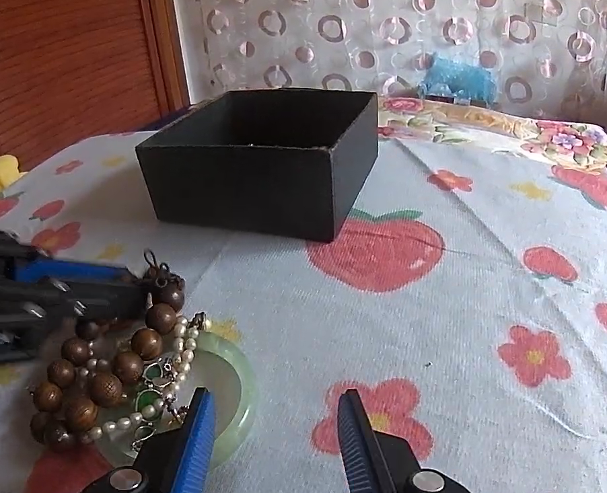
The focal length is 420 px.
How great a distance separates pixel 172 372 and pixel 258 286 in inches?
2.75

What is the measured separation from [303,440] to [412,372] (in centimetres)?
5.3

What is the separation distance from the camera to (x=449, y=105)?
131.4 cm

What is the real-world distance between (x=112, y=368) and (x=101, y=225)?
0.552 ft

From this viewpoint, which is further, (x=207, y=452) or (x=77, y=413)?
(x=77, y=413)

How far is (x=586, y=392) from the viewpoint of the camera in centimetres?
14.0

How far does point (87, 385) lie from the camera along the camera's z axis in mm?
136

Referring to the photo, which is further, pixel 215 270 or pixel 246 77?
pixel 246 77

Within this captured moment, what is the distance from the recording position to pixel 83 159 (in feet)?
1.361

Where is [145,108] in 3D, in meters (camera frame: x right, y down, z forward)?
(-0.524, -0.481, 1.282)

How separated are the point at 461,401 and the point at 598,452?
0.211ft

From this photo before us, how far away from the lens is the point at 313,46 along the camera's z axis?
79.00 inches

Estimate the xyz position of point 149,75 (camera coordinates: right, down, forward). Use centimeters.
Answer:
(-51.4, -60.4, 127.8)

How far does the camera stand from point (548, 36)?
61.08 inches

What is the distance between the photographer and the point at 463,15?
1.692 metres

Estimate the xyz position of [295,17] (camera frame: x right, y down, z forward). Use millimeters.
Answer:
(-26, -1204, 1937)

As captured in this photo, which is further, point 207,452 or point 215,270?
point 215,270

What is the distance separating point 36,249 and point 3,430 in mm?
87

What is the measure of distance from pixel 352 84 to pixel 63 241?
2.036 meters

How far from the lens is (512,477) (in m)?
0.116

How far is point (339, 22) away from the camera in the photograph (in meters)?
1.891

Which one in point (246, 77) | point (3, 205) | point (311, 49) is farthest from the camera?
point (246, 77)

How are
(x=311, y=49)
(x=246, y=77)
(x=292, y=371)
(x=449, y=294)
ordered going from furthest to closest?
(x=246, y=77) → (x=311, y=49) → (x=449, y=294) → (x=292, y=371)
